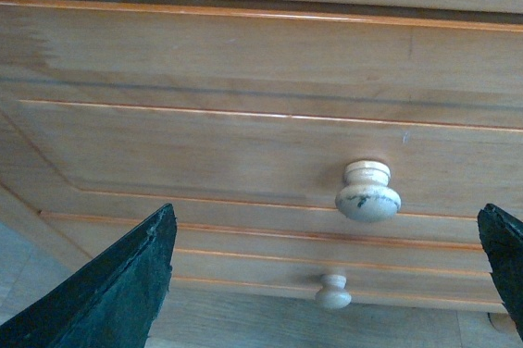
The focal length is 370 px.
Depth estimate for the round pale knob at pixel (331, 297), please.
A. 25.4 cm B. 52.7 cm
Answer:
A
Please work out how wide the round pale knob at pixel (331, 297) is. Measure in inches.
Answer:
0.8 in
